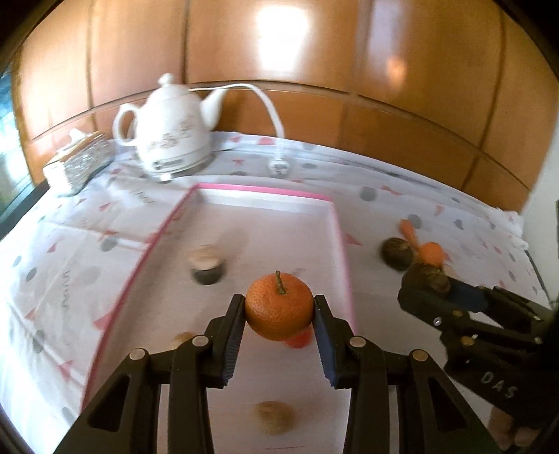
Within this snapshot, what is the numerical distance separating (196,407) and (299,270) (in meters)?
0.18

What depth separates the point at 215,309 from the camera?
17.7 centimetres

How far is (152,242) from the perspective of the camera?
7.43 inches

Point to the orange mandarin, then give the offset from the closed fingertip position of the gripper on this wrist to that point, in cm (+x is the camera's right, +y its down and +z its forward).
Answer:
(277,305), offset (0.1, -0.4, -2.7)

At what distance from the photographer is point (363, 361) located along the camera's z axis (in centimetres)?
6.5

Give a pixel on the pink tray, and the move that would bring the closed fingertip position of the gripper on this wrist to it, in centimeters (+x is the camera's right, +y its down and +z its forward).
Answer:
(340,251), offset (6.2, -2.7, 7.1)

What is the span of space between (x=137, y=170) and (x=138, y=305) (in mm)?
338

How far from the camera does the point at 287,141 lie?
0.42m

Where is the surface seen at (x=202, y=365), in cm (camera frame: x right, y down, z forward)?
(-2.8, 4.5, 6.7)

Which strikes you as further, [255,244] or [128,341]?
[255,244]

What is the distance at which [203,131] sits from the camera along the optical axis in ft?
1.10

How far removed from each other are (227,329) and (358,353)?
0.06 m

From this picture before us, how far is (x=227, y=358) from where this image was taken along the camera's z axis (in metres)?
0.07

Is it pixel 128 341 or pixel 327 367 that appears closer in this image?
pixel 327 367

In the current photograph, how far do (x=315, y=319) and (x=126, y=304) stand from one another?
0.514ft

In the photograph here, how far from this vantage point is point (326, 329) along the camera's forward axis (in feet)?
0.29

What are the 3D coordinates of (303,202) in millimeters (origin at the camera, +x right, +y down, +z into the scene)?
(34, -54, 277)

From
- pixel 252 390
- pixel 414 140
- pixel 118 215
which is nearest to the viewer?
pixel 252 390

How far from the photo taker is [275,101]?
0.39 m
